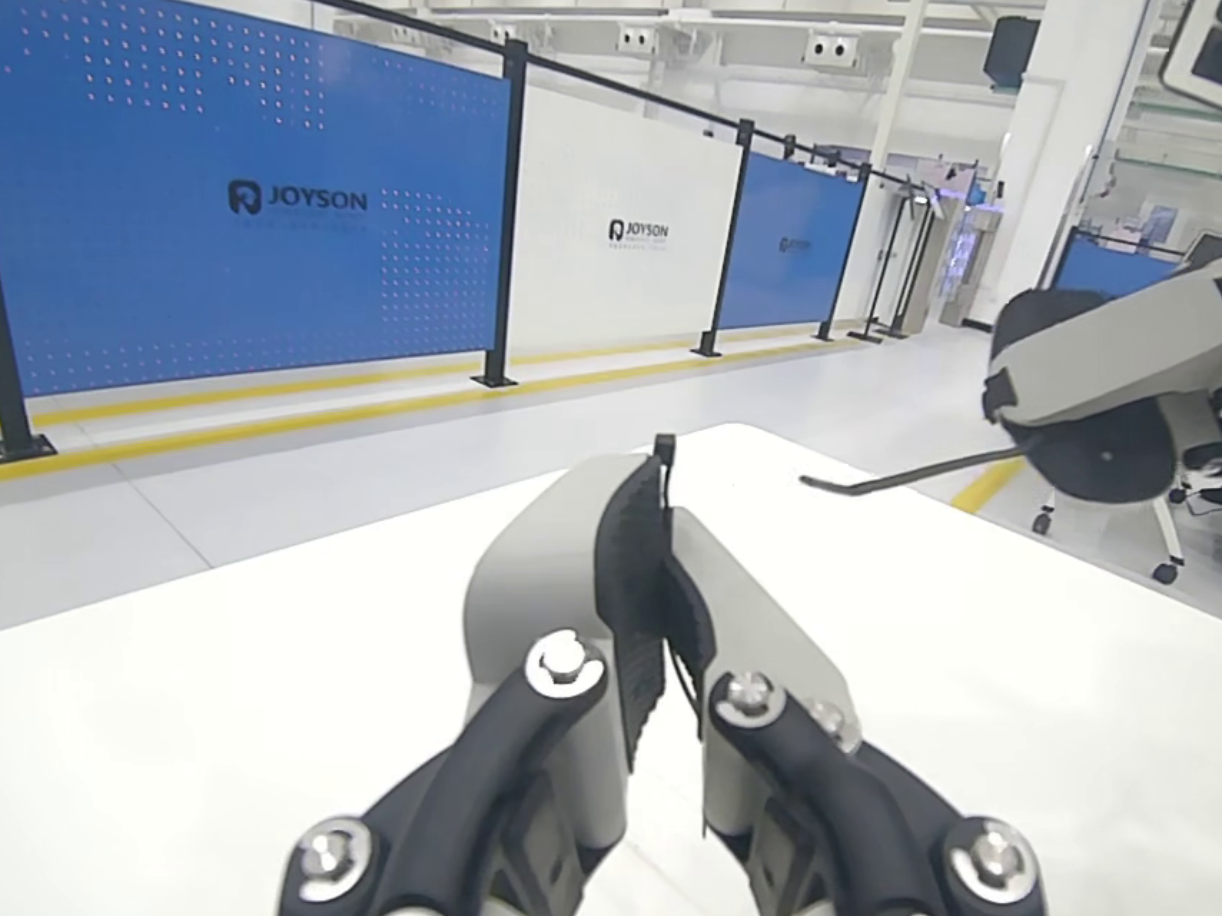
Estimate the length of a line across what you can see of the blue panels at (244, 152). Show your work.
Real span ≈ 90.6 cm
Endpoints: (230, 11), (267, 371)
Span in pixels = √((267 - 230)² + (371 - 11)²) = 362 px
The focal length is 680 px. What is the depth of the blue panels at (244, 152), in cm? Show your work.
Depth = focal length · real span / span in pixels = 680 · 90.6 / 362 = 170.2 cm
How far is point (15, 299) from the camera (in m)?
1.507
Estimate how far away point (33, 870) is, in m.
0.231
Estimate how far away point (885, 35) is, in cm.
511.3
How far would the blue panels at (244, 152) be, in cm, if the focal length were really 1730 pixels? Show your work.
Depth = focal length · real span / span in pixels = 1730 · 90.6 / 362 = 433.0 cm
